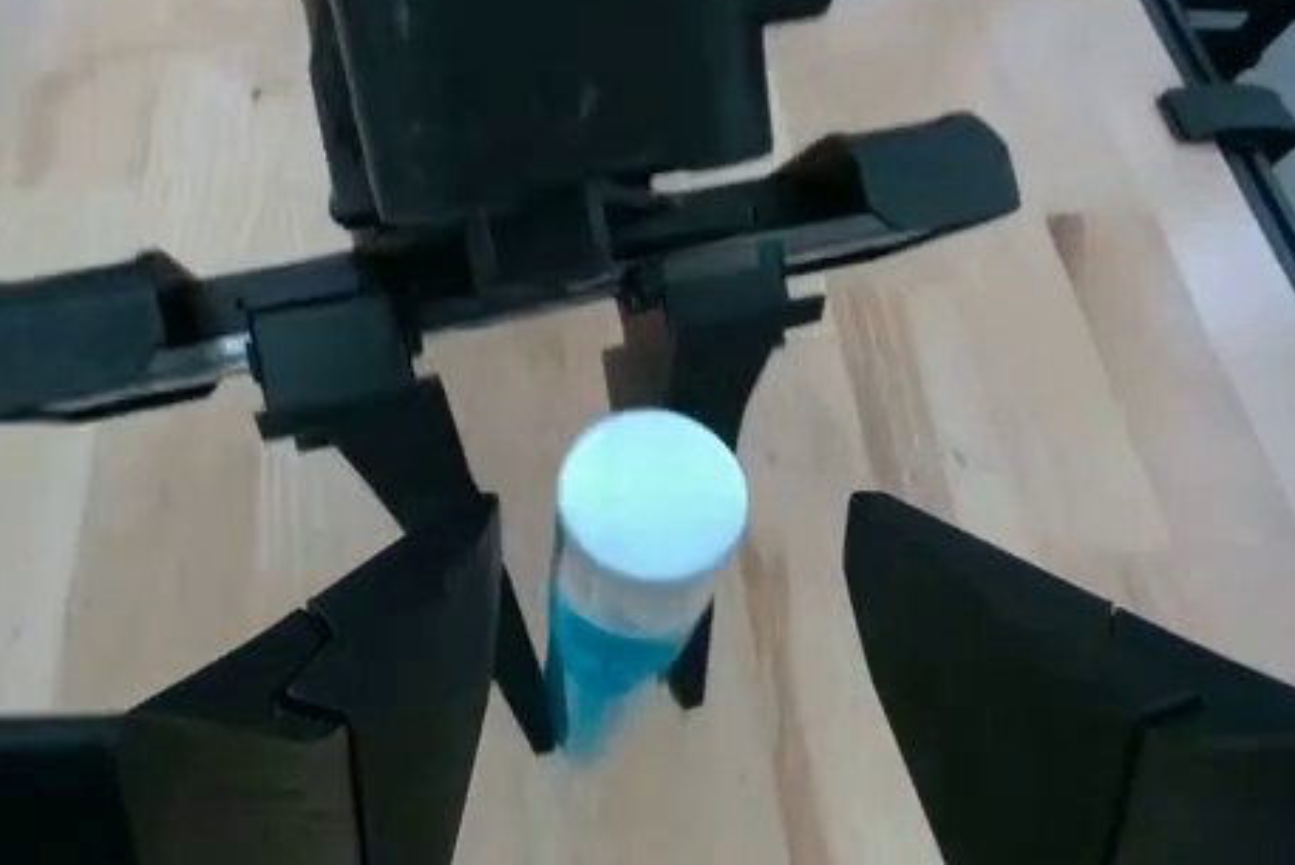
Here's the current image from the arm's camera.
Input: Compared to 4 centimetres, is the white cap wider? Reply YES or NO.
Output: NO
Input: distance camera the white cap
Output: 10.6 centimetres
